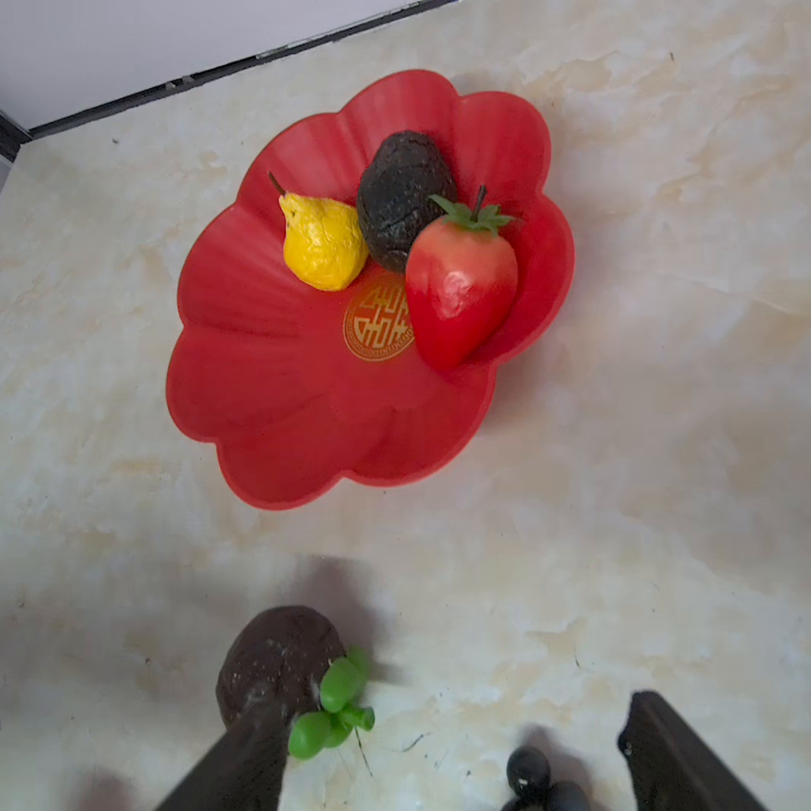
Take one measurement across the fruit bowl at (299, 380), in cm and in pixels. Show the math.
Physical size ≈ 24.6 cm
Edges: (231, 488), (503, 92)
Size in pixels = √((503 - 231)² + (488 - 92)²) = 480 px
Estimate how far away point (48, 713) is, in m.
0.34
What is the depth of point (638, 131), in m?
0.30
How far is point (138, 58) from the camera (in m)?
0.53
